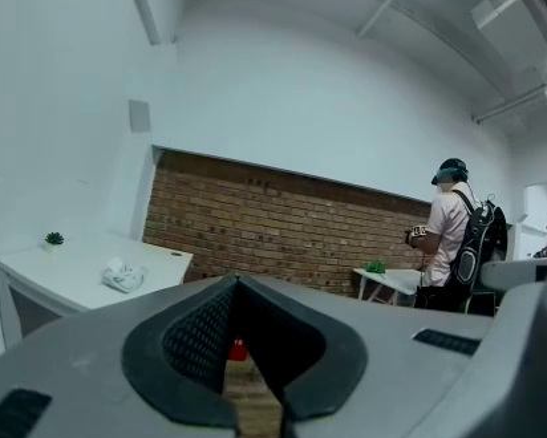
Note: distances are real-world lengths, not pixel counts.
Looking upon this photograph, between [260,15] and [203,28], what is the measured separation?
0.561m

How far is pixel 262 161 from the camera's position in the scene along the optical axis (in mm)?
1316

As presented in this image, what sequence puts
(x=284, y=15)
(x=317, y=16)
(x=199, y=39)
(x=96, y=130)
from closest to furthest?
(x=96, y=130)
(x=199, y=39)
(x=284, y=15)
(x=317, y=16)

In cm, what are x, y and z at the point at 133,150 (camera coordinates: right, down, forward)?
(-89.6, -41.9, 103.3)

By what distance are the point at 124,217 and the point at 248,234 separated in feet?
2.836

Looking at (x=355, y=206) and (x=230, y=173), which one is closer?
(x=230, y=173)

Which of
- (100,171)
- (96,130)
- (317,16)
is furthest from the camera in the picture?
(317,16)

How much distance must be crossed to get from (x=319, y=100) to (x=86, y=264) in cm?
176.1

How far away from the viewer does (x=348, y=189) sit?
1.676 meters

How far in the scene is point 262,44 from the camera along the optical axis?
125.3cm

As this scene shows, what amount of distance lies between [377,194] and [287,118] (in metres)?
1.059

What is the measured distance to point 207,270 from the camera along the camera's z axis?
55.26 inches

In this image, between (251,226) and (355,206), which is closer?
(251,226)

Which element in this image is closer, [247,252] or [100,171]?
[100,171]

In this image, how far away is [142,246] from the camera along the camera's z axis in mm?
1025

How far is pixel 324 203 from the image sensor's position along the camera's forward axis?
1622mm

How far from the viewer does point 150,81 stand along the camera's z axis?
0.899 m

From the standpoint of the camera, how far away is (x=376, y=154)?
1.579 m

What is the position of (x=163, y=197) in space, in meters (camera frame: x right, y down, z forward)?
(-0.778, -0.138, 1.288)

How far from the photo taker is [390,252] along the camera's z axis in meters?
1.835

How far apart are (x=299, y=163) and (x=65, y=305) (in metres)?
1.415

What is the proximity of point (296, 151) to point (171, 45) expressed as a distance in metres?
1.179

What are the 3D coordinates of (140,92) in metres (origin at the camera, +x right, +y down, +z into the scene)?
(-0.797, -0.759, 0.882)
